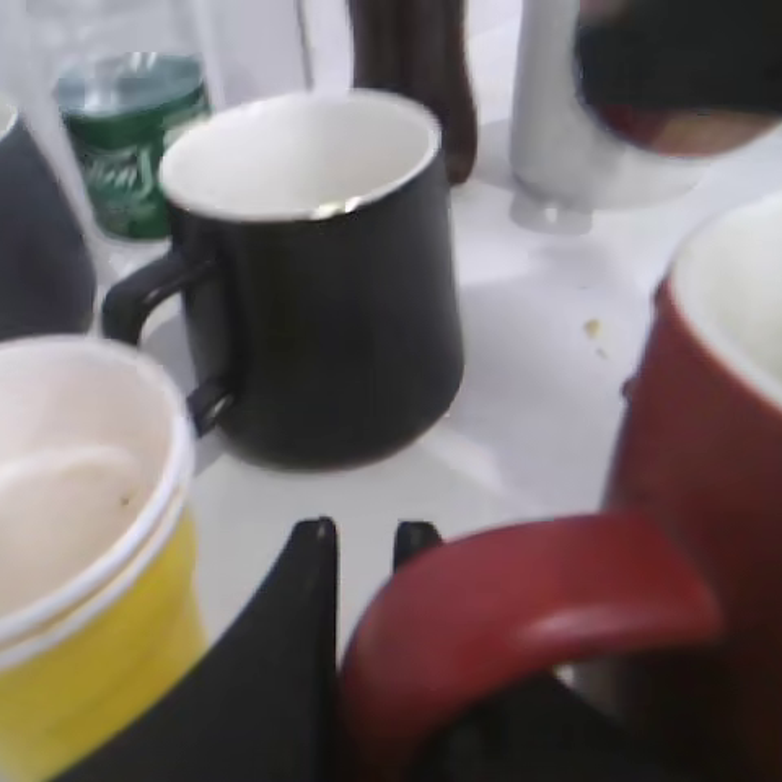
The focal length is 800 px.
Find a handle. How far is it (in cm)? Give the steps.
Pixel: (525, 605)
Endpoints: (342, 692), (679, 548)
Span in pixels = sqrt((679 - 342)**2 + (692 - 548)**2) = 366 px
Physical span ~ 3.4 cm
Depth = focal length * physical span / span in pixels = 800 * 3.4 / 366 = 7.4 cm
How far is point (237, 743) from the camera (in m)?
0.065
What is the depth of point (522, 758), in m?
0.063
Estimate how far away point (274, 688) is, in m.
0.075
